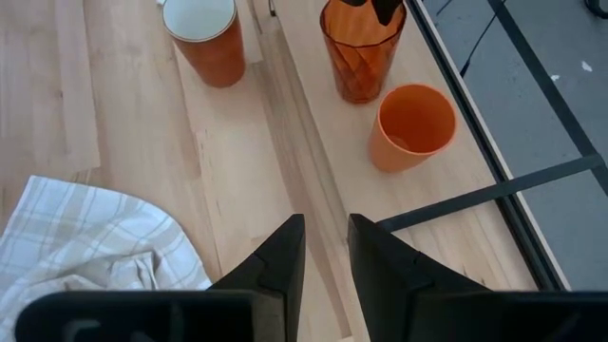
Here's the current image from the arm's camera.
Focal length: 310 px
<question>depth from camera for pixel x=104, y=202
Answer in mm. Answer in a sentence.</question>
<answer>I'd estimate 425 millimetres.</answer>
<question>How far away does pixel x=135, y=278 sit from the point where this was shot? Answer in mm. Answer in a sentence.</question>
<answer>Its depth is about 360 millimetres.</answer>
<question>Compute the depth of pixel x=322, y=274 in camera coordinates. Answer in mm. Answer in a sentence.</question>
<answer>The camera is 403 millimetres from pixel x=322, y=274.</answer>
